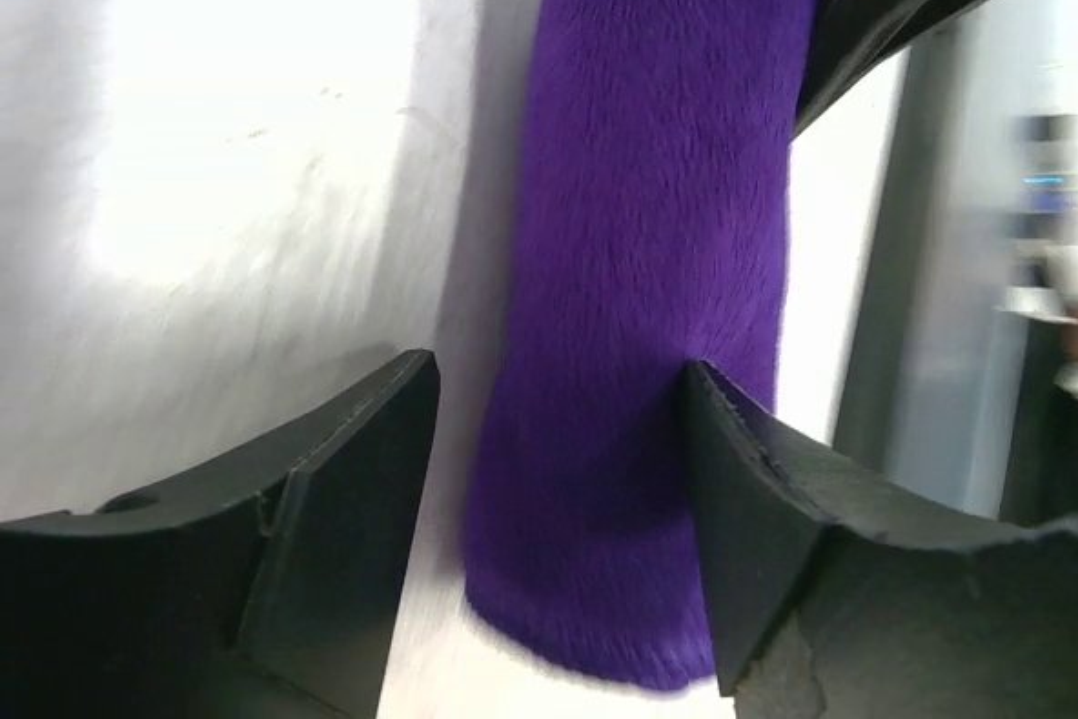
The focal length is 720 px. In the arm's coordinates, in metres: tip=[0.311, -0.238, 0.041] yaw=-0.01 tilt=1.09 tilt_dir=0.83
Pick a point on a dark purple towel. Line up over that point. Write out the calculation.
Dark purple towel: pixel (674, 35)
Where the gripper would land: (555, 372)
Gap right in the picture ≈ 0.010 m
Gap up in the picture ≈ 0.066 m
Picture right, in the arm's axes = (cos(yaw), sin(yaw)) = (cos(-0.01), sin(-0.01)) = (1.000, -0.010)
Picture up, in the arm's axes = (-sin(yaw), cos(yaw)) = (0.010, 1.000)
Move = gap right × picture right + gap up × picture up = 0.010 × (1.000, -0.010) + 0.066 × (0.010, 1.000) = (0.011, 0.066) m
Goal = tip + move = (0.311, -0.238) + (0.011, 0.066) = (0.322, -0.172) m
Distance to move = √(0.011² + 0.066²) = 0.067 m
Lined up before the move (within 0.02 m)? 0.067 ≥ 0.02, so no
